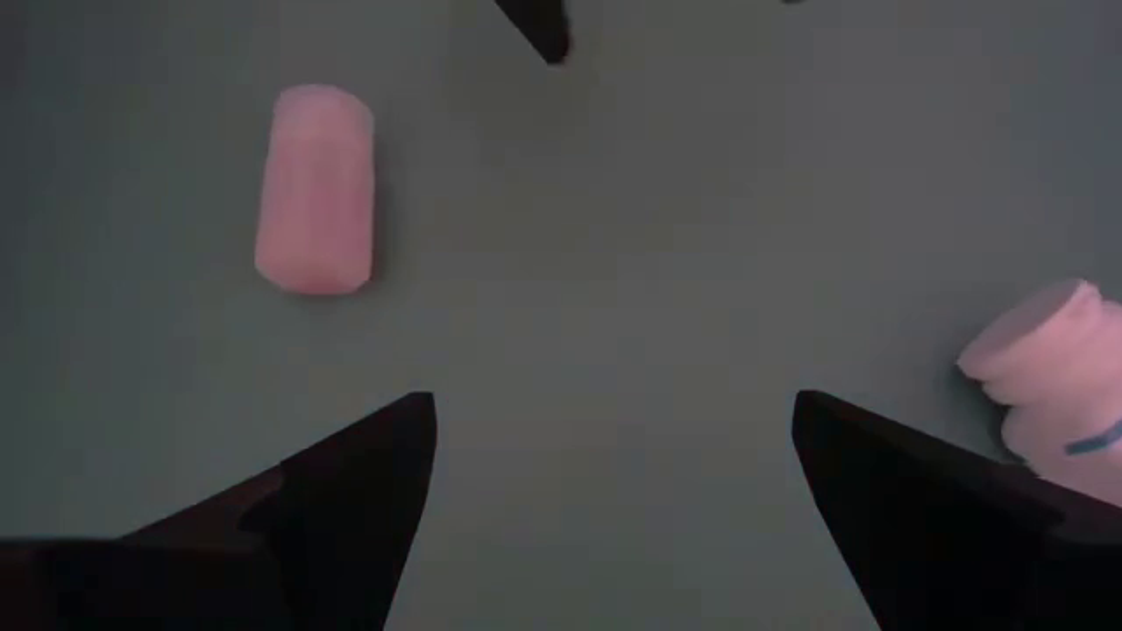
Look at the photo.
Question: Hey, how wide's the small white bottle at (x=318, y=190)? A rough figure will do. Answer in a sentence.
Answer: To grasp the small white bottle at (x=318, y=190), the gripper must open about 3 cm.

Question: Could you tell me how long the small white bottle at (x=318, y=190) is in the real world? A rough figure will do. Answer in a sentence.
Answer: The real-world length of the small white bottle at (x=318, y=190) comes to approximately 7 cm.

